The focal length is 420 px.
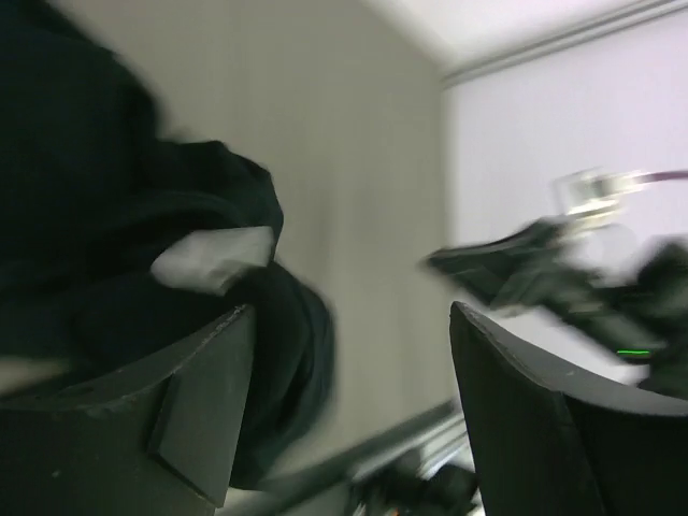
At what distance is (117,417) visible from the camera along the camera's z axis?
0.06 metres

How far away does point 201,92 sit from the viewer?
451 millimetres

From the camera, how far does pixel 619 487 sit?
0.190ft

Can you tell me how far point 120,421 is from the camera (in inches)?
2.52

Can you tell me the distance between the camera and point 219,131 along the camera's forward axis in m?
0.46

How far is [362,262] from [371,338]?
11.8cm

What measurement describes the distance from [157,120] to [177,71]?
3.64 inches

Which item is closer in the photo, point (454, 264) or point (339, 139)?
point (454, 264)

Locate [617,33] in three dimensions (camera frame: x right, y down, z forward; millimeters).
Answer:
(484, -414, 757)

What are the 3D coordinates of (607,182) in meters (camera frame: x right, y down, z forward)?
(0.233, -0.072, 0.379)

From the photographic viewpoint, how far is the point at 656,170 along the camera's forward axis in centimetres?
70.9

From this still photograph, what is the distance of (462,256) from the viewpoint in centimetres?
38.6

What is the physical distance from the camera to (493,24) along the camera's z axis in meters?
0.77

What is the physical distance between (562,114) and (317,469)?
2.516 ft

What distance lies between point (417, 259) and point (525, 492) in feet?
2.34

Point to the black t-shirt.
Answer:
(108, 204)

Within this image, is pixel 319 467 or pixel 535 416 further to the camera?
pixel 319 467
